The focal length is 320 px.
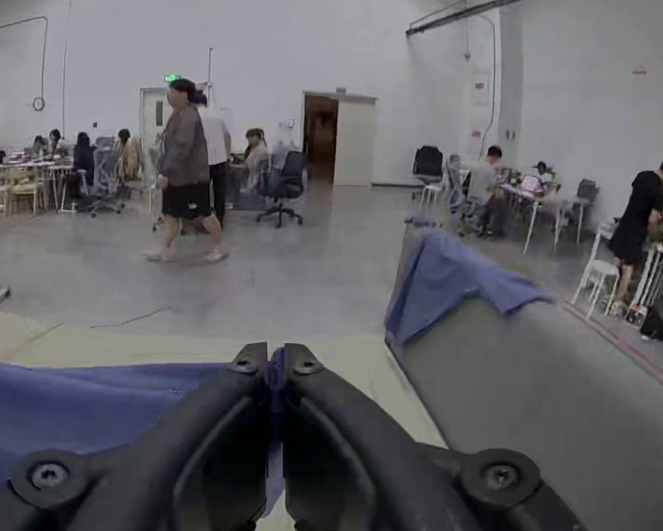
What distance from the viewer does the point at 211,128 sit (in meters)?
2.999

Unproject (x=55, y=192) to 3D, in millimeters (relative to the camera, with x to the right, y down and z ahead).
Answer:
(-4227, -966, 3521)

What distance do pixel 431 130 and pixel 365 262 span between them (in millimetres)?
5298

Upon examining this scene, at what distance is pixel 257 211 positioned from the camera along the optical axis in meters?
4.765

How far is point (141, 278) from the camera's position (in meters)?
2.422

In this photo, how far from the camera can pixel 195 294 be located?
2.346 meters

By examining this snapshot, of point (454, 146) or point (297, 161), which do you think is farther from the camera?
point (454, 146)

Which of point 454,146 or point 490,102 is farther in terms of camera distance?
point 454,146

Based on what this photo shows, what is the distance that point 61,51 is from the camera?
3987 millimetres

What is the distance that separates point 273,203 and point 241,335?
10.318 feet

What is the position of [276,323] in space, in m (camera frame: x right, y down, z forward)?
(-0.371, 0.409, 2.185)

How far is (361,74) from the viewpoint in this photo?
6.067m

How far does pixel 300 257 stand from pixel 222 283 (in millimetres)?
947

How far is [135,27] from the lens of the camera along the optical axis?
434.8 centimetres

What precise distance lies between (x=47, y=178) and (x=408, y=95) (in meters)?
7.494

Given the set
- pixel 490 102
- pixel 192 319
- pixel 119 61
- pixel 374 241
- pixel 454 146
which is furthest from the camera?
pixel 454 146

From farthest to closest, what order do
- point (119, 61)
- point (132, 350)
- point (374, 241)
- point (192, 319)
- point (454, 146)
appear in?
point (454, 146)
point (119, 61)
point (374, 241)
point (192, 319)
point (132, 350)

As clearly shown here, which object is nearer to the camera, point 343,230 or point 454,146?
point 343,230

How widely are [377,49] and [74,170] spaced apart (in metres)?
6.442

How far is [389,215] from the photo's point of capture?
519.8 cm

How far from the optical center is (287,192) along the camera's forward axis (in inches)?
164.98

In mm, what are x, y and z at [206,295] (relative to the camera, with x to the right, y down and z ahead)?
(-971, 262, 2369)

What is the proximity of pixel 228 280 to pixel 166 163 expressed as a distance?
1.125m
